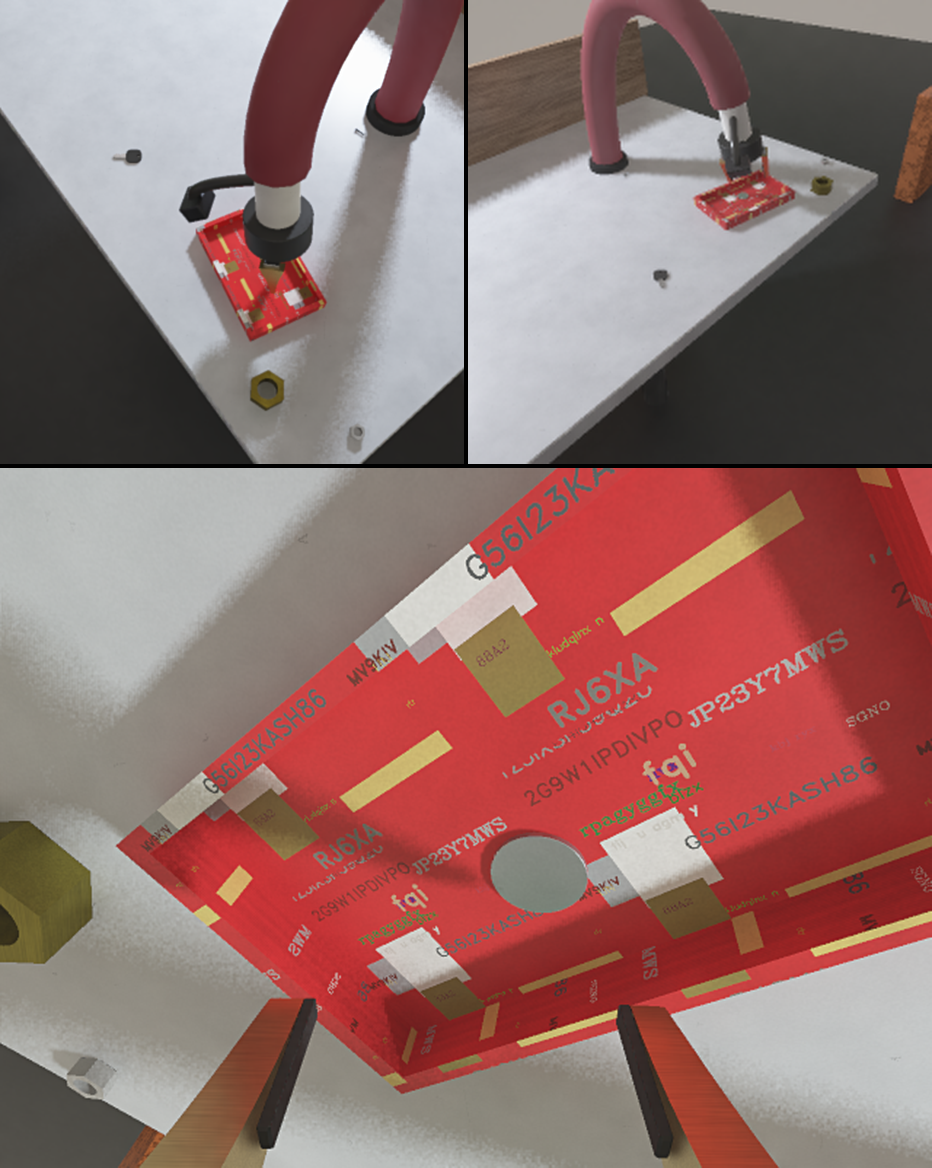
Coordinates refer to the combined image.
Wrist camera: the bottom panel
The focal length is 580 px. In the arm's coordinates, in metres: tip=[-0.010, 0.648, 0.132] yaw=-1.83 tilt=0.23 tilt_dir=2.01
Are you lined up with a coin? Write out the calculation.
Coin: at (538, 871)
Going straight down, the gripper lands at: (493, 899)
Gap right in the picture ≈ 0.011 m
Gap up in the picture ≈ 0.012 m
Picture right, in the arm's axes = (cos(yaw), sin(yaw)) = (cos(-1.83), sin(-1.83)) = (-0.256, -0.967)
Picture up, in the arm's axes = (-sin(yaw), cos(yaw)) = (0.967, -0.256)
Move = gap right · picture right + gap up · picture up = 0.011 · (-0.256, -0.967) + 0.012 · (0.967, -0.256) = (0.009, -0.014) m
New position = tip + move = (-0.010, 0.648) + (0.009, -0.014) = (-0.001, 0.634) m
Length of the move = √(0.009² + (-0.014)²) = 0.017 m
Lined up (within 0.02 m)? 0.017 < 0.02, so yes
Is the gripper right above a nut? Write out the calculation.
Nut: at (39, 894)
Going straight down, the gripper lands at: (493, 899)
Gap right in the picture ≈ -0.128 m
Gap up in the picture ≈ -0.010 m
Picture right, in the arm's axes = (cos(yaw), sin(yaw)) = (cos(-1.83), sin(-1.83)) = (-0.256, -0.967)
Picture up, in the arm's axes = (-sin(yaw), cos(yaw)) = (0.967, -0.256)
Move = gap right · picture right + gap up · picture up = -0.128 · (-0.256, -0.967) + (-0.010) · (0.967, -0.256) = (0.023, 0.126) m
New position = tip + move = (-0.010, 0.648) + (0.023, 0.126) = (0.013, 0.774) m
Length of the move = √(0.023² + 0.126²) = 0.128 m
Lined up (within 0.02 m)? 0.128 ≥ 0.02, so no
